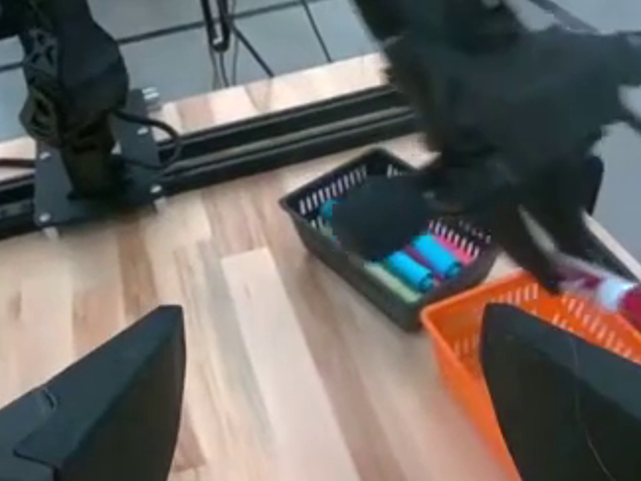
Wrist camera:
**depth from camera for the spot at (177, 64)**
100.6 inches.

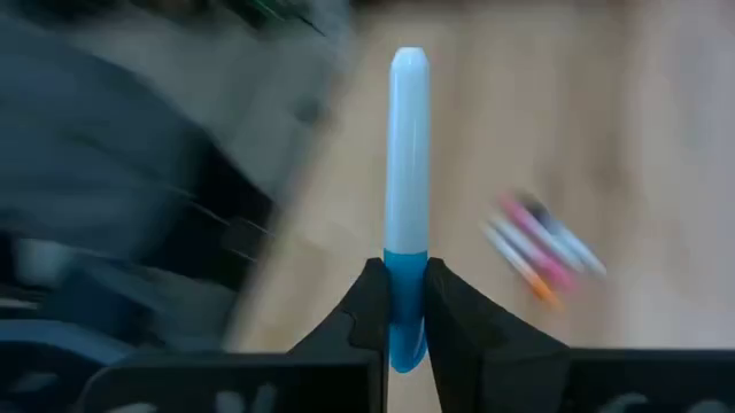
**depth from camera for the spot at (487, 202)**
15.8 inches.

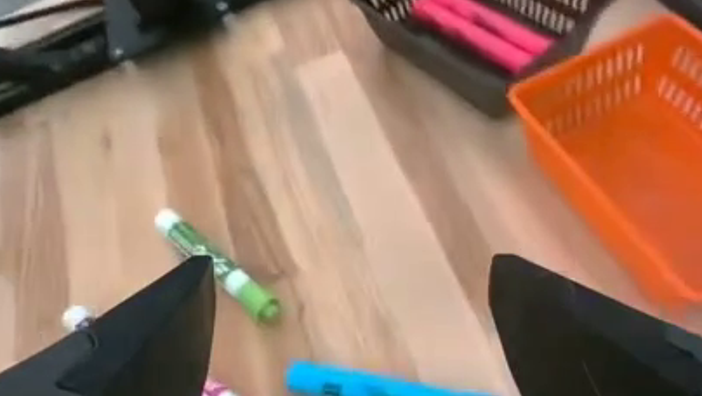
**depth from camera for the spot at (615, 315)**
3.2 inches.

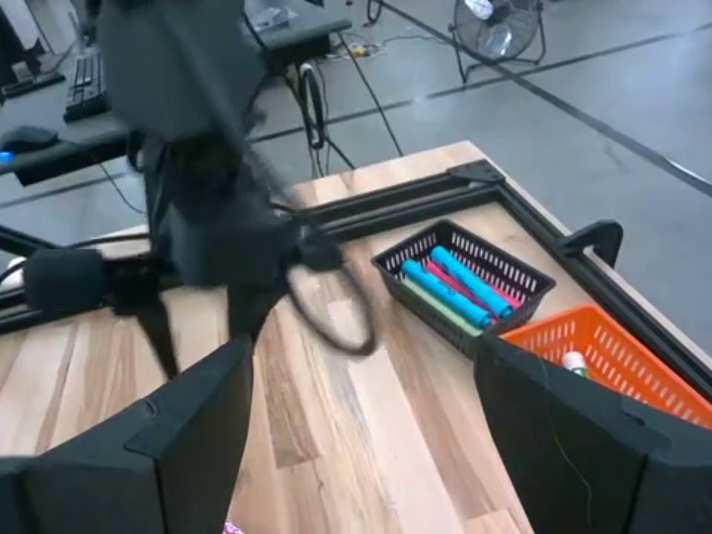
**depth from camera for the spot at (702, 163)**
85.9 inches.

